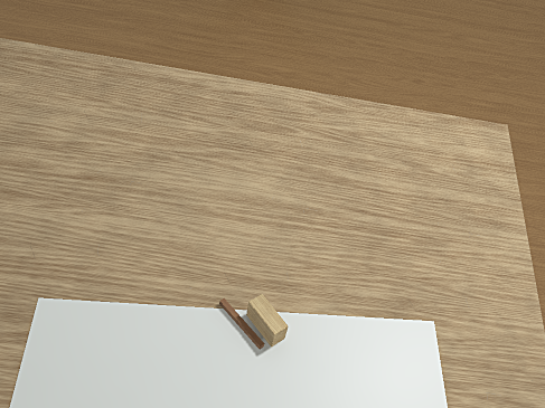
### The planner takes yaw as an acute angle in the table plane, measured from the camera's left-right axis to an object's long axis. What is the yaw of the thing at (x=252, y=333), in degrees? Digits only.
50

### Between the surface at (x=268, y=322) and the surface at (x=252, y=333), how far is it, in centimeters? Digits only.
4

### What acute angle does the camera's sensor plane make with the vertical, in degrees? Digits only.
51

